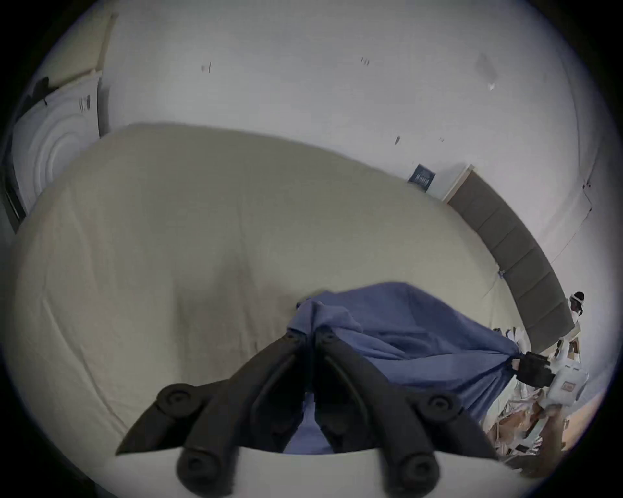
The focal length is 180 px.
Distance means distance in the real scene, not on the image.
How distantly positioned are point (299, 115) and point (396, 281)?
785 millimetres

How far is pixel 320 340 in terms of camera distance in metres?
0.088

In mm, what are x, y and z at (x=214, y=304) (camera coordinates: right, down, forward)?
(-127, 71, 212)

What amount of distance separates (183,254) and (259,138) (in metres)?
0.619

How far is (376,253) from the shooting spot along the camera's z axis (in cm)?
39.0

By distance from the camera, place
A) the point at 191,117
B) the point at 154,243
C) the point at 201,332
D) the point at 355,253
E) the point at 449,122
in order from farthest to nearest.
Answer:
the point at 449,122 > the point at 191,117 > the point at 355,253 > the point at 154,243 > the point at 201,332

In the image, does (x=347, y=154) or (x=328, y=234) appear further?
(x=347, y=154)

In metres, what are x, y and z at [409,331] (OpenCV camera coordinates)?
(0.156, 0.130, 0.249)

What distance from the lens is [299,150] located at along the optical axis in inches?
26.07

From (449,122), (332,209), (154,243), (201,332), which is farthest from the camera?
(449,122)

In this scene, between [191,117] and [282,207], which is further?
[191,117]

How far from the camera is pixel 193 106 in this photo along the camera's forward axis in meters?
0.553

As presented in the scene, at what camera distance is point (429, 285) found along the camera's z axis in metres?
0.390

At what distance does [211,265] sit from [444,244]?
0.707 m

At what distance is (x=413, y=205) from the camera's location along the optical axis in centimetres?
69.5

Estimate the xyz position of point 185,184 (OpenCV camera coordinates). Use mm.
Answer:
(-280, -145, 328)

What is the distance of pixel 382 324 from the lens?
251mm

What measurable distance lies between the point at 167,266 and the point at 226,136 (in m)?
0.599

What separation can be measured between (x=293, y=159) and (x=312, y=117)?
0.324m

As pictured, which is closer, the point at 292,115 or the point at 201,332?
the point at 201,332

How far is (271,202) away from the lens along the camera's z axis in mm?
380

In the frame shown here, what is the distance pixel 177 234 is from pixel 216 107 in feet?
2.403

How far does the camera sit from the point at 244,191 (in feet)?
1.233
